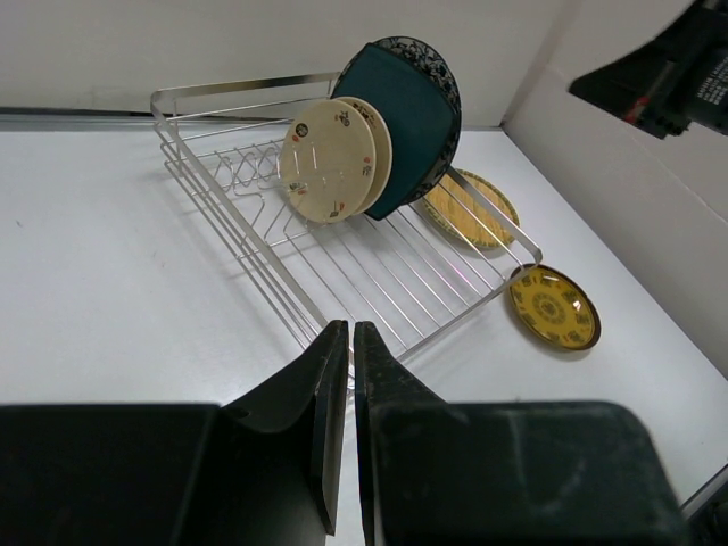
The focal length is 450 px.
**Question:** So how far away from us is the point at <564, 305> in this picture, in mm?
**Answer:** 661 mm.

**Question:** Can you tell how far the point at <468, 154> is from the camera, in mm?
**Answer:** 849 mm.

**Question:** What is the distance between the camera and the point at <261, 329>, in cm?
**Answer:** 47 cm.

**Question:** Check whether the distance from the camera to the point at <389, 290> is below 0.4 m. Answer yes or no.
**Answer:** No.

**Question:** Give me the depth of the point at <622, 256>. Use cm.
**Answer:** 82 cm.

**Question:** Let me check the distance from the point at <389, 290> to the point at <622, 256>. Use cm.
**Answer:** 52 cm.

